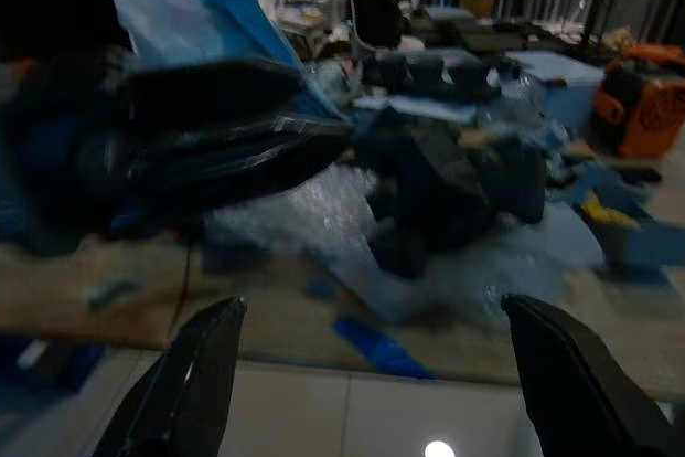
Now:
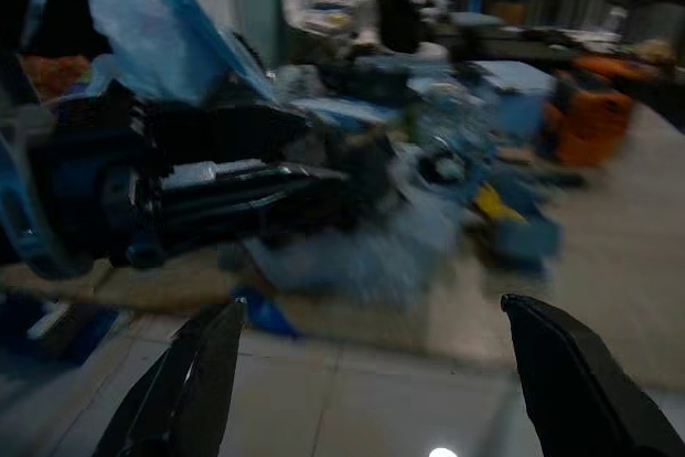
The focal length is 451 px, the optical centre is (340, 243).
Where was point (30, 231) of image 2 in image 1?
moved
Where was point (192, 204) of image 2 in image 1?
moved
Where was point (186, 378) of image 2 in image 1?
on the gripper
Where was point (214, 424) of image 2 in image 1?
on the gripper
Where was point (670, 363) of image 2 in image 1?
out of view
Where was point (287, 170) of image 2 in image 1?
moved
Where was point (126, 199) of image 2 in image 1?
moved
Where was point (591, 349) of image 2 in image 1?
on the gripper
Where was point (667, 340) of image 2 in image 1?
out of view
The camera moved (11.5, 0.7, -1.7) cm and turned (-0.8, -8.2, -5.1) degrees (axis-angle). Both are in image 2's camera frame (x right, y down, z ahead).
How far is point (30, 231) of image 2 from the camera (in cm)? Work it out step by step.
Match in image 1: it moved, so can't triangulate
Depth by eye ≈ 15.4 cm
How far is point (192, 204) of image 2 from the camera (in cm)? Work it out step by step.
Match in image 1: it moved, so can't triangulate
Depth by eye ≈ 18.0 cm
